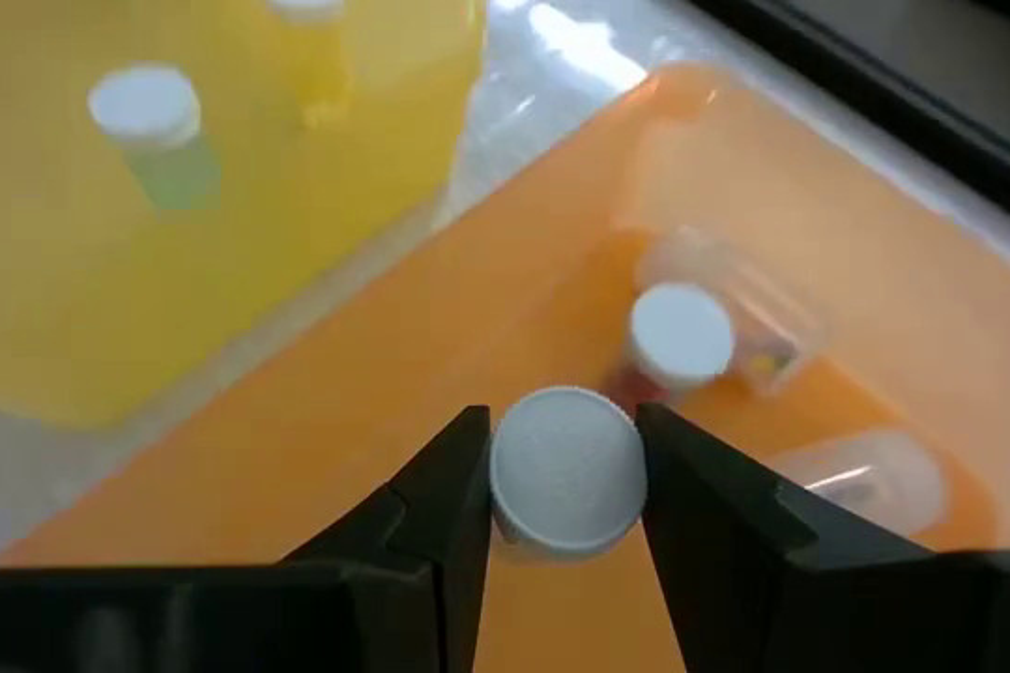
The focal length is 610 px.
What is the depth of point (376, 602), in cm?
4.5
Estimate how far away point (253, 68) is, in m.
0.290
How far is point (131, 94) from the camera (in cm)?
17.5
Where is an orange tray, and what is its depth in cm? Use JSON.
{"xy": [971, 361], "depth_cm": 18.5}
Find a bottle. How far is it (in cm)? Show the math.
Pixel: (143, 103)
Edges: (125, 158), (199, 107)
Apparent span = sqrt((199 - 125)^2 + (158 - 107)^2) = 90 px
True span: about 2.6 cm
Depth = focal length * true span / apparent span = 610 * 2.6 / 90 = 17.6 cm
